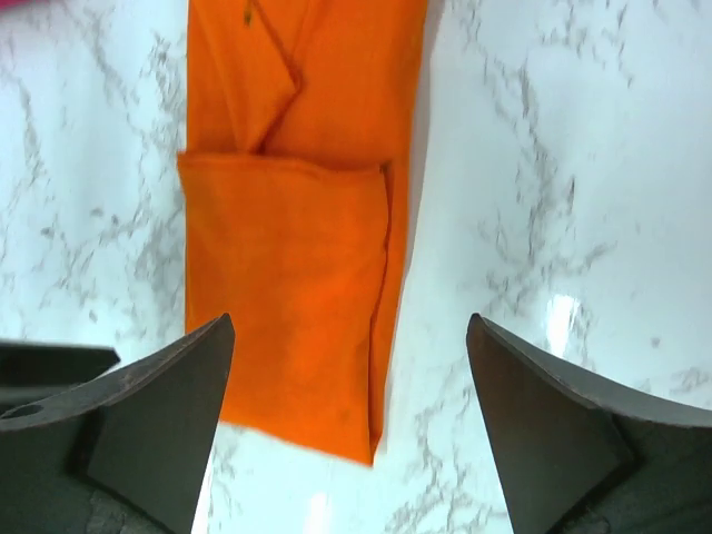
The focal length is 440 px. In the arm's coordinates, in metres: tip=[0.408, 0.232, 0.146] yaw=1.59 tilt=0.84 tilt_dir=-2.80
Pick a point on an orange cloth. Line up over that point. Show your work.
Orange cloth: pixel (293, 166)
Where the gripper would land: (422, 283)
Offset right in the image ≈ -0.077 m
Offset up in the image ≈ 0.074 m
Image right, in the arm's axes = (cos(yaw), sin(yaw)) = (cos(1.59), sin(1.59)) = (-0.019, 1.000)
Image up, in the arm's axes = (-sin(yaw), cos(yaw)) = (-1.000, -0.019)
Move = offset right * image right + offset up * image up = -0.077 * (-0.019, 1.000) + 0.074 * (-1.000, -0.019) = (-0.073, -0.078) m
Goal = tip + move = (0.408, 0.232) + (-0.073, -0.078) = (0.335, 0.154) m
Distance to move = sqrt((-0.073)^2 + (-0.078)^2) = 0.107 m
Lined up before moving (within 0.02 m)? 0.107 >= 0.02, so no
